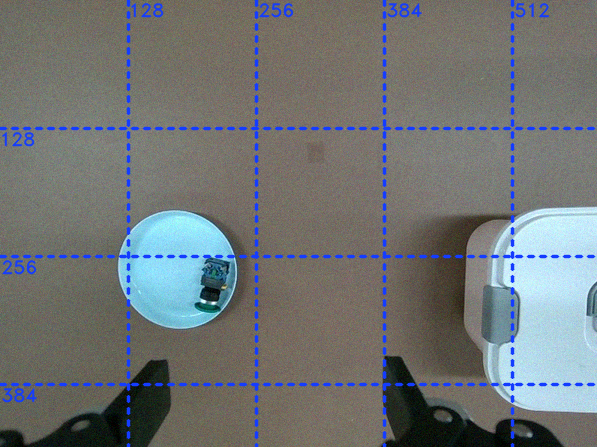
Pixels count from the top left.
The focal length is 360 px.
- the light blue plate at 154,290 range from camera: 57.3 cm
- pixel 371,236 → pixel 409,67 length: 25.4 cm
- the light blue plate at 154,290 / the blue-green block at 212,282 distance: 11.0 cm
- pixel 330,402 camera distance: 58.4 cm
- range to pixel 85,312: 58.3 cm
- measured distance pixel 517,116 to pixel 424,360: 39.6 cm
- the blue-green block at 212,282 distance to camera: 53.8 cm
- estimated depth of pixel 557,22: 50.9 cm
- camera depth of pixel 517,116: 52.5 cm
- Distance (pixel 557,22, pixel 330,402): 66.1 cm
